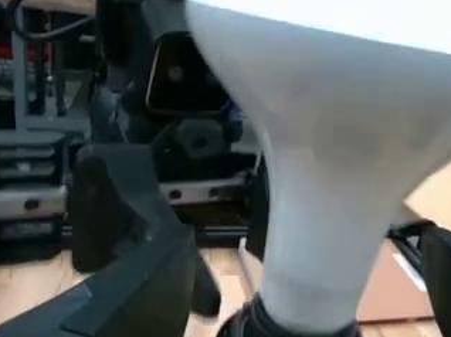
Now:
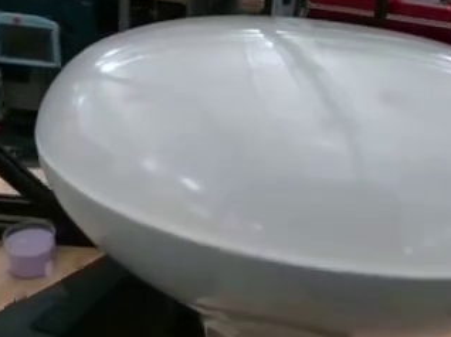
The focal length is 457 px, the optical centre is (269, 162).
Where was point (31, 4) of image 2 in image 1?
out of view
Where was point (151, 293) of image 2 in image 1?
on the gripper
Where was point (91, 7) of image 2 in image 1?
out of view
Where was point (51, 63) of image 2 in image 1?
out of view
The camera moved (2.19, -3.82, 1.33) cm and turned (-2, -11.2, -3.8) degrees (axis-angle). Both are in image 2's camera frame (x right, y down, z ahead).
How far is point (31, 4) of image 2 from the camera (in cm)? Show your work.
Same point in image 1: out of view, so can't triangulate
Estimated depth ≈ 213.8 cm
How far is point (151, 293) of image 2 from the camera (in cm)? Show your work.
Same point in image 1: it moves with the camera, so can't triangulate
Estimated depth ≈ 8.4 cm
